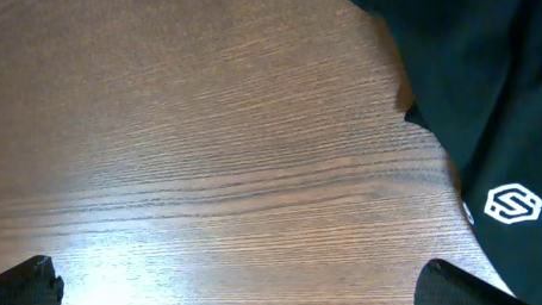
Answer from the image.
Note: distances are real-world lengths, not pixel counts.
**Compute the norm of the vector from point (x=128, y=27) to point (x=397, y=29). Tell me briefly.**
roughly 0.16 m

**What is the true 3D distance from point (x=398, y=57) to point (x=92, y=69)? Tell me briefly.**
About 0.19 m, straight-line.

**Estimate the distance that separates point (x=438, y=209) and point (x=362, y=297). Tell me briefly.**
About 0.08 m.

